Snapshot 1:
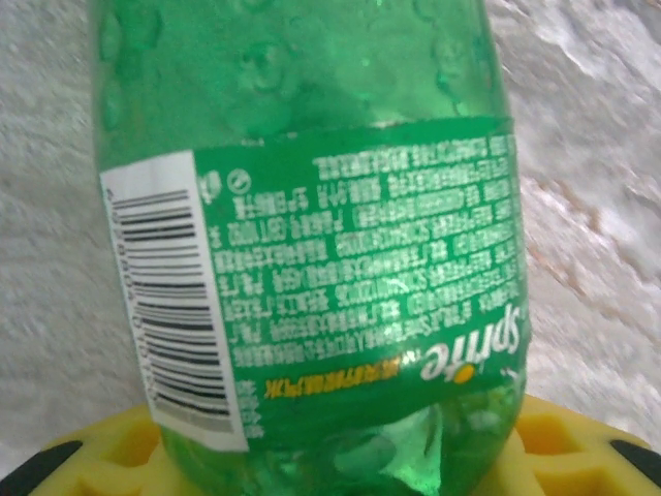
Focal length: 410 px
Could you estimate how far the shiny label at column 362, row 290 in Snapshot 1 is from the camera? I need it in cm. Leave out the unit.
5.0
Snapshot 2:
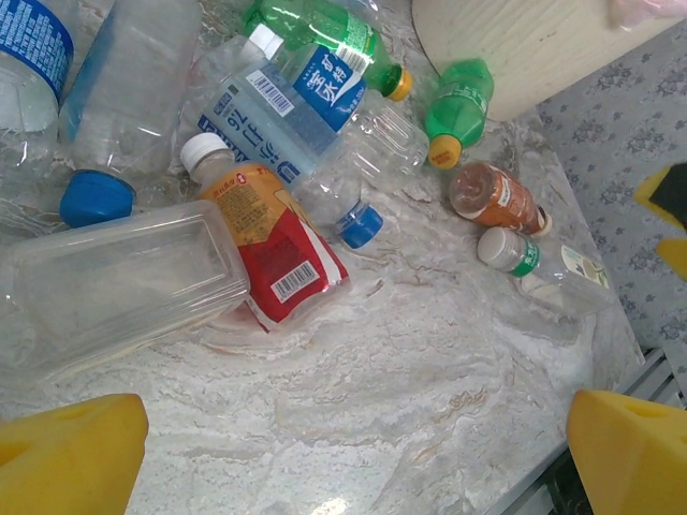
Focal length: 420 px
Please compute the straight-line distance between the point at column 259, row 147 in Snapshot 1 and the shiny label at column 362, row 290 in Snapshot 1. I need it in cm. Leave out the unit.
2.1
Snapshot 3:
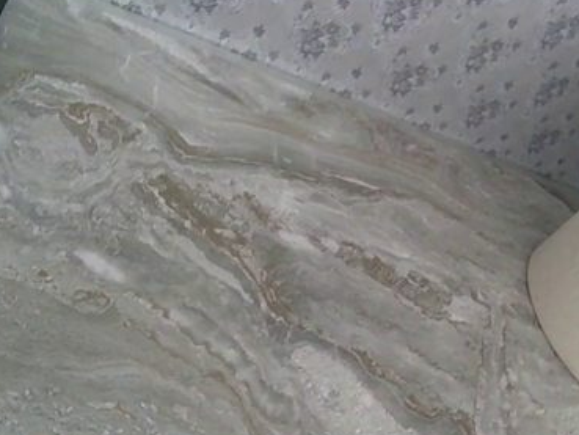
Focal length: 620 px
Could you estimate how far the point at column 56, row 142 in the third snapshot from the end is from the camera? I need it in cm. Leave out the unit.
8.9
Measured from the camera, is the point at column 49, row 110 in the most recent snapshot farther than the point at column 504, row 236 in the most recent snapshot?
No.
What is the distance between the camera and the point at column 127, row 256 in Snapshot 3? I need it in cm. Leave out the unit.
41.0
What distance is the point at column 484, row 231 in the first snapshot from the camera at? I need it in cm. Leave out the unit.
5.6
